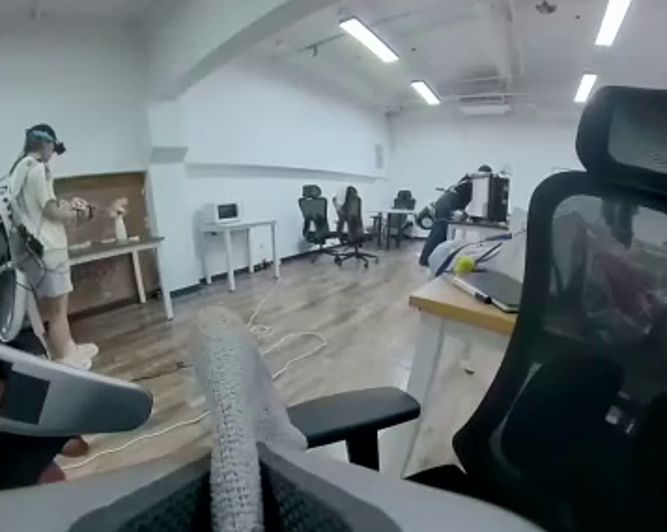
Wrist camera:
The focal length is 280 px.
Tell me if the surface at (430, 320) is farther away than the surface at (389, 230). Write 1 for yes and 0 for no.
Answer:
0
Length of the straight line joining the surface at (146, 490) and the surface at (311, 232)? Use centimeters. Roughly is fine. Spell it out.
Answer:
Four hundred forty-five centimetres.
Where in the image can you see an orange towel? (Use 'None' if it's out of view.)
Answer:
None
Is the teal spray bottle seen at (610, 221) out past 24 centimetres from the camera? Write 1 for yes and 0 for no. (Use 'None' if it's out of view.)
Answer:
None
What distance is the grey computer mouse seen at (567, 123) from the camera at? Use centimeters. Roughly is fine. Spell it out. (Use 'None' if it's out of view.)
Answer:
None
